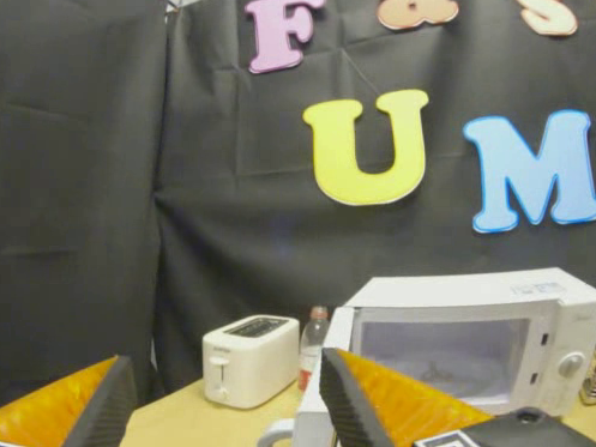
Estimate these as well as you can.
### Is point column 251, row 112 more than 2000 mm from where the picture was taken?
No.

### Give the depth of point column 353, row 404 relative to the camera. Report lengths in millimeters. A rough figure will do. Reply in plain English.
Depth: 112 mm.

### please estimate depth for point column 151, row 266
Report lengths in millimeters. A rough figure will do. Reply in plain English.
1116 mm.

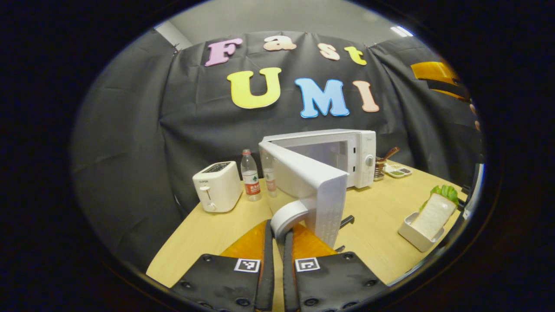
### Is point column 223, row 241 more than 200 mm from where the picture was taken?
Yes.

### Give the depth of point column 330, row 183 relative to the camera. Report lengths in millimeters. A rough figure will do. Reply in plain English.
Depth: 109 mm.

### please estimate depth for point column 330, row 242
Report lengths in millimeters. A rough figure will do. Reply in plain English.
136 mm.

